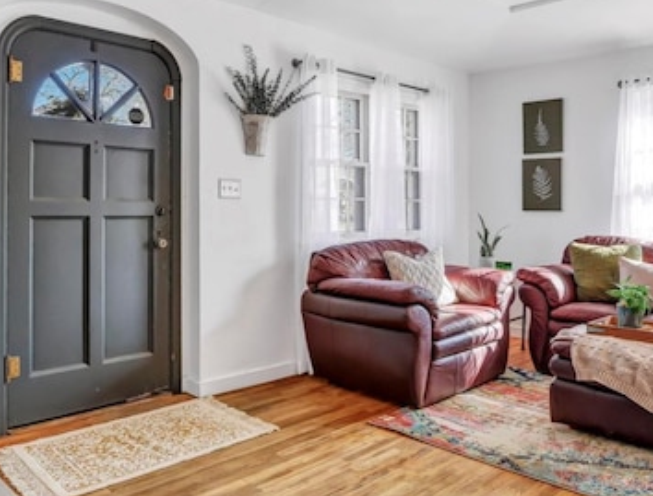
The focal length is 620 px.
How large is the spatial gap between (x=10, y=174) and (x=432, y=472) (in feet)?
8.25

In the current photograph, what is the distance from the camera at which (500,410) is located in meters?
3.39

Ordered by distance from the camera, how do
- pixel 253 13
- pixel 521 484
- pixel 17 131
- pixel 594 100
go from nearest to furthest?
1. pixel 521 484
2. pixel 17 131
3. pixel 253 13
4. pixel 594 100

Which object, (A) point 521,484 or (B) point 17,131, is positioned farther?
(B) point 17,131

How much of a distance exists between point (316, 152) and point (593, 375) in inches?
92.4

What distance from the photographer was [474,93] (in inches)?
222

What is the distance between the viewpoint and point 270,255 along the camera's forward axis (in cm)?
421

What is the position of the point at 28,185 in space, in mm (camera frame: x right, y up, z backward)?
(-1495, 330, -3433)

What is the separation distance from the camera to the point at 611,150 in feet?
15.3

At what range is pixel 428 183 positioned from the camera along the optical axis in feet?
16.8

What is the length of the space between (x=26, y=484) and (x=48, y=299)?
1060 millimetres

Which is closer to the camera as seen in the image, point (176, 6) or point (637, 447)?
point (637, 447)

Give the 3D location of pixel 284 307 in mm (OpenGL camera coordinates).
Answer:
(-258, -390, -4297)

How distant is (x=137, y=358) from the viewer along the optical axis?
12.7ft

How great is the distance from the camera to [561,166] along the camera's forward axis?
16.5 feet

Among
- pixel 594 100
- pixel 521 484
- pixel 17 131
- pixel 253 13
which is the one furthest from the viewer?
pixel 594 100

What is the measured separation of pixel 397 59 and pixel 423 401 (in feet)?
9.23

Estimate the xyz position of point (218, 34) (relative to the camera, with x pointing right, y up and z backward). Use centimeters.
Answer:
(-64, 132, -389)

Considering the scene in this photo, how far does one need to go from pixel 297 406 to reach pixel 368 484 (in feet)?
3.55

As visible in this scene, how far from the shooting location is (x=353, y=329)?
3.77m

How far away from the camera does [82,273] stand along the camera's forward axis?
3641 millimetres

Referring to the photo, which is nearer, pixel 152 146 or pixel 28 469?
pixel 28 469

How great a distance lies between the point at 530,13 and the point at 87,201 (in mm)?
2967
